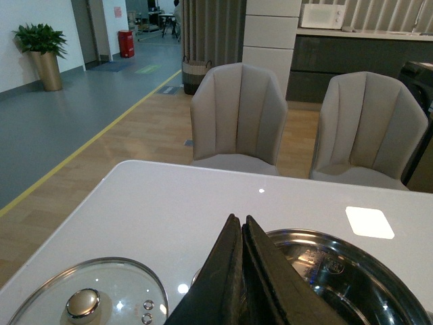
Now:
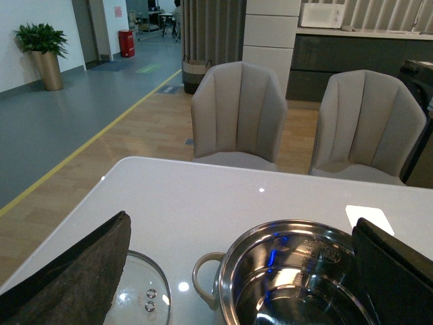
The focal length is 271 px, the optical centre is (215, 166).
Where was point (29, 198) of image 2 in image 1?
[27, 199]
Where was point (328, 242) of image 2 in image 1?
[332, 253]
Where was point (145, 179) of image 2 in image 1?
[144, 183]
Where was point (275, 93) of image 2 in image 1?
[276, 94]
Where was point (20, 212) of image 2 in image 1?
[18, 214]
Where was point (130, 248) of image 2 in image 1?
[127, 257]
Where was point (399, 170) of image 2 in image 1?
[400, 173]
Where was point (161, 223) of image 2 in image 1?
[159, 229]
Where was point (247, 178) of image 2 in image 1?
[248, 182]
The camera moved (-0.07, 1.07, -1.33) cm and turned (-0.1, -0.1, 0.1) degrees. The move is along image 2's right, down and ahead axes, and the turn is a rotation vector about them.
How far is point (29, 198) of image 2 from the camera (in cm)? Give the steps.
Same point in image 1: (27, 199)
Lens distortion: small
With the camera's turn undone = (27, 199) rotated by (0.1, 0.1, -0.1) degrees = (28, 199)
Disparity in x = 28 - 29 = -1 px, too small to triangulate
Estimated depth ≈ 187.6 cm
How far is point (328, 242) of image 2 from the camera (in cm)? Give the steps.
Same point in image 1: (332, 253)
Lens distortion: small
With the camera's turn undone = (332, 253) rotated by (0.1, 0.1, -0.1) degrees = (333, 252)
Disparity in y = 252 - 242 = 10 px
Pixels from centre = 252 - 166 = 86 px
Depth = (focal length × move down - pixels from centre × move ahead) / disparity = (271 × 1.07 - 86 × (-1.33)) / 10 = (289.97 - (-114.38)) / 10 = 404.35 / 10 = 40.4 cm
